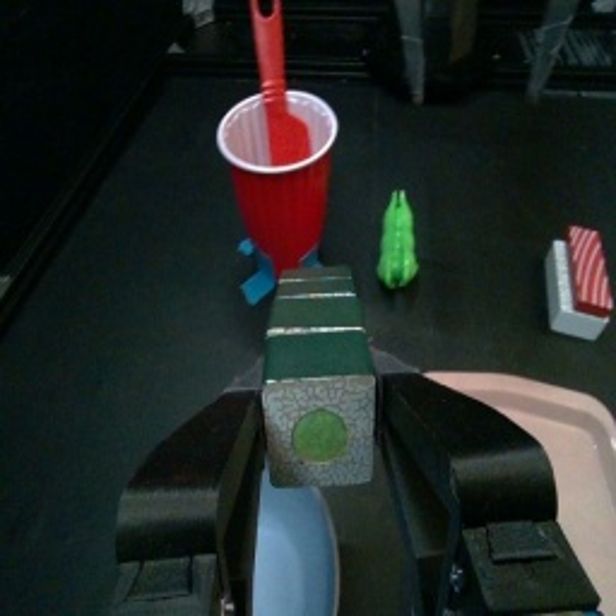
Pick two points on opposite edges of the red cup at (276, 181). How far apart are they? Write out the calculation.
Actual size ≈ 8.0 cm
Opposite edges: (237, 195), (331, 163)
Size in the image = √((331 - 237)² + (195 - 163)²) = 99 px
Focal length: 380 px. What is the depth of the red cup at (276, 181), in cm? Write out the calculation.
Depth = focal length · actual size / size in the image = 380 · 8.0 / 99 = 30.7 cm
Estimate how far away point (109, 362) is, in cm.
34.5
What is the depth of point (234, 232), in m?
0.423
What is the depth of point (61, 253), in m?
0.420
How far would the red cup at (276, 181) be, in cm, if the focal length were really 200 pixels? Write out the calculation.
Depth = focal length · actual size / size in the image = 200 · 8.0 / 99 = 16.2 cm
